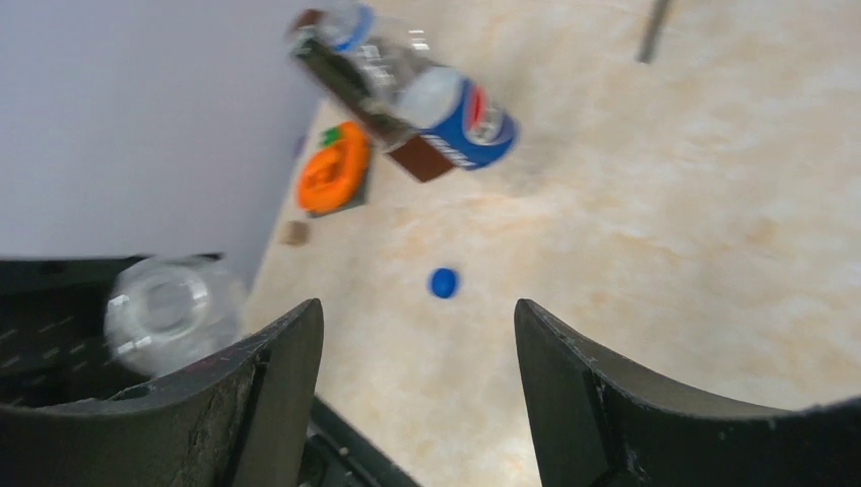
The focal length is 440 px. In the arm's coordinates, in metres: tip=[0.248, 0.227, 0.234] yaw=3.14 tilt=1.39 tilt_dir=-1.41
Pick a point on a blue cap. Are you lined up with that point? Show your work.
Blue cap: at (444, 278)
Going straight down, the gripper lands at: (642, 383)
Gap right in the picture ~ -0.162 m
Gap up in the picture ~ 0.117 m
Picture right, in the arm's axes = (cos(yaw), sin(yaw)) = (cos(3.14), sin(3.14)) = (-1.000, 0.002)
Picture up, in the arm's axes = (-sin(yaw), cos(yaw)) = (-0.002, -1.000)
Move = gap right * picture right + gap up * picture up = -0.162 * (-1.000, 0.002) + 0.117 * (-0.002, -1.000) = (0.162, -0.117) m
Target = tip + move = (0.248, 0.227) + (0.162, -0.117) = (0.410, 0.110) m
Distance to move = sqrt(0.162**2 + (-0.117)**2) = 0.200 m
Lined up (within 0.02 m)? 0.200 >= 0.02, so no
